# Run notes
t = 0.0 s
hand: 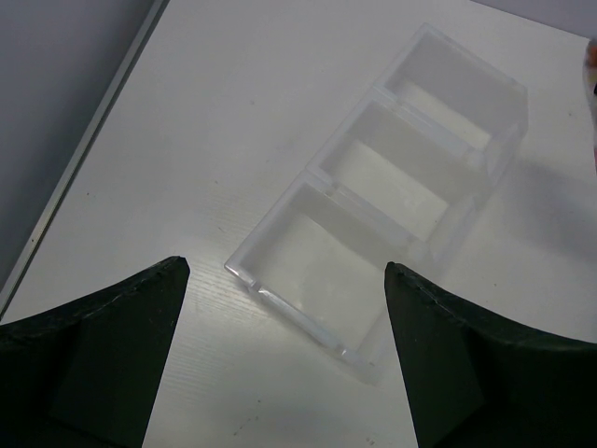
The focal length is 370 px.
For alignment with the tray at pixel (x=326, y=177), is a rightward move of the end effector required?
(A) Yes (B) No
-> (A) Yes
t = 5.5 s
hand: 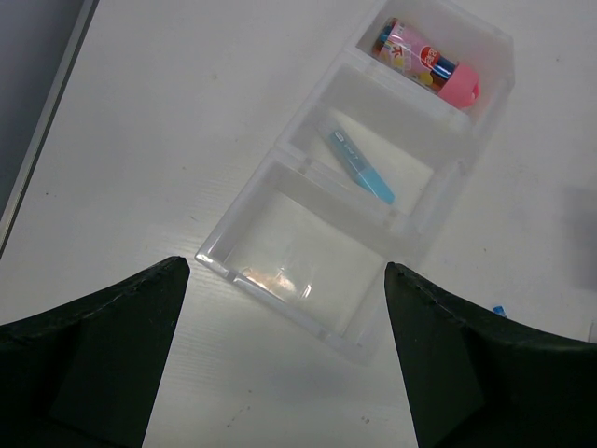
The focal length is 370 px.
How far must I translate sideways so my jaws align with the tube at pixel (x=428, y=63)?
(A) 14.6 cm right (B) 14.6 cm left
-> (A) 14.6 cm right
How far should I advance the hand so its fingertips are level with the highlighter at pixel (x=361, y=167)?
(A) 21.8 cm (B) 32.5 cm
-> (A) 21.8 cm
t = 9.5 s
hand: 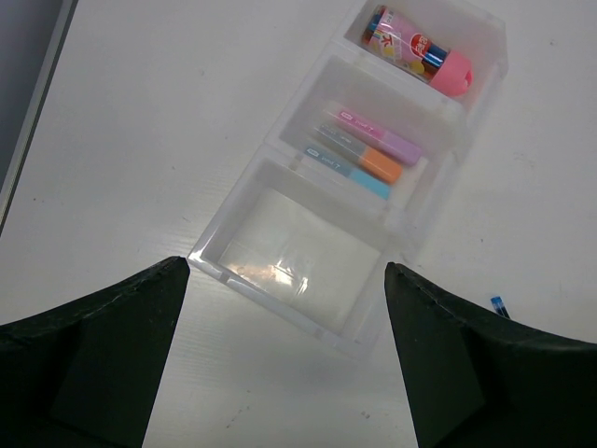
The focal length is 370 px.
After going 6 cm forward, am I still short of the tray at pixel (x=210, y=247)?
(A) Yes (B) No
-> (A) Yes
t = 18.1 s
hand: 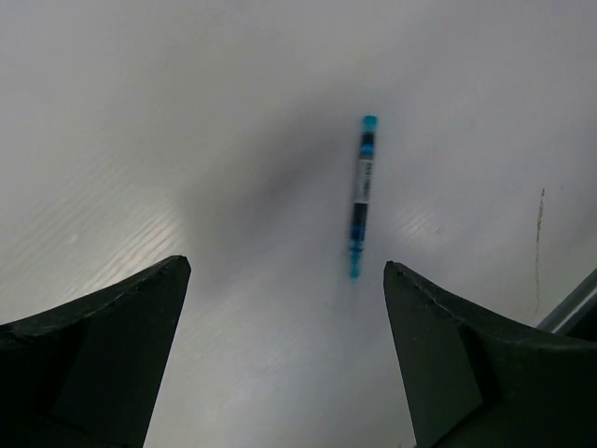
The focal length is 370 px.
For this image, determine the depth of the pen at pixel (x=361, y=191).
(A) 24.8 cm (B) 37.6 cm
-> (A) 24.8 cm
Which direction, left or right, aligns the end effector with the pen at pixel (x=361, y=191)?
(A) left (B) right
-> (B) right
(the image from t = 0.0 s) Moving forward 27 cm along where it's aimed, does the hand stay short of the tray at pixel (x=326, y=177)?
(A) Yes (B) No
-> (B) No
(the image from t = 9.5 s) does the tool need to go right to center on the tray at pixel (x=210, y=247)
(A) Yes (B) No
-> (B) No
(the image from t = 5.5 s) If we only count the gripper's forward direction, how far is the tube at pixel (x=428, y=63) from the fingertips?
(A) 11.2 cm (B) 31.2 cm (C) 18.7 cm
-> (B) 31.2 cm
